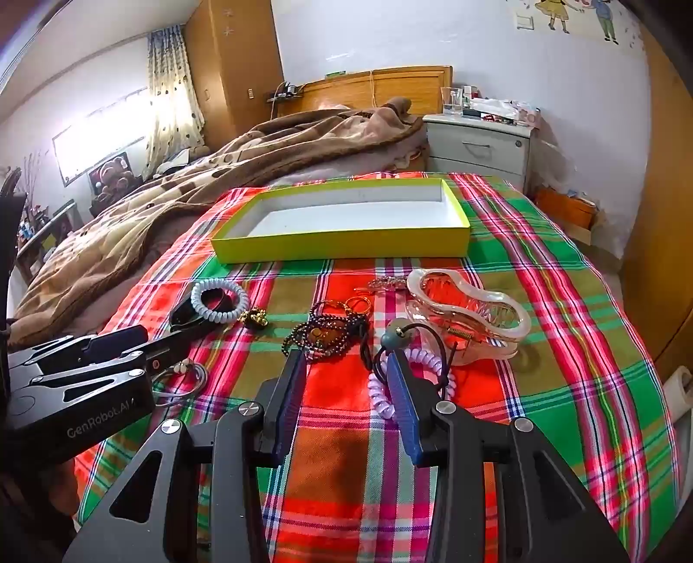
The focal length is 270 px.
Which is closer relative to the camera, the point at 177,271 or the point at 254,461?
the point at 254,461

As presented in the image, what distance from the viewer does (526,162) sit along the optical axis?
654mm

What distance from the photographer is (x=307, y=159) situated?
2.142ft

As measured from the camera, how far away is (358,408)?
0.475 feet

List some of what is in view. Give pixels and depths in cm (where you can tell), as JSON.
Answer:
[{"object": "lilac spiral tie", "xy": [380, 398]}, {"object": "empty yellow box", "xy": [346, 249], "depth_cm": 25.7}, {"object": "wooden wardrobe", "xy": [667, 216]}, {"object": "grey nightstand", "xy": [481, 144], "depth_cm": 72.3}]

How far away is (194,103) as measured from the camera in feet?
5.760

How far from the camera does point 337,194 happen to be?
367 mm

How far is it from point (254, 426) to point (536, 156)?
1.238 m

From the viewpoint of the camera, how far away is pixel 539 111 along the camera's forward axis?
2.318ft

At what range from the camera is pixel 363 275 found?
0.779ft

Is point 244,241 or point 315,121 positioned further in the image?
point 315,121

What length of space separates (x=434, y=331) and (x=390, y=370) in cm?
6.3

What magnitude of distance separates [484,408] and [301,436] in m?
0.108

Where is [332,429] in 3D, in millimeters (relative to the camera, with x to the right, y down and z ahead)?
(-7, 77, 135)

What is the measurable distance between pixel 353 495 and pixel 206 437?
84 millimetres

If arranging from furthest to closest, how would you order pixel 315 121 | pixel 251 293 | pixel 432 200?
pixel 315 121
pixel 432 200
pixel 251 293

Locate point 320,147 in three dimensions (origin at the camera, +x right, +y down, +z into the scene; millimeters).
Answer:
(-70, -426, 707)

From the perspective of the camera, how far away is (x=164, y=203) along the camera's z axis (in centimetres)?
72.0
